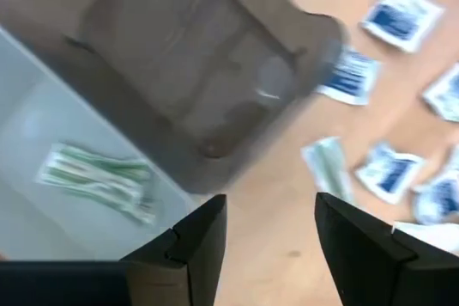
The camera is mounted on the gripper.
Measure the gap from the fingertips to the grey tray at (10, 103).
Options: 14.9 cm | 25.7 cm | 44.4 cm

25.7 cm

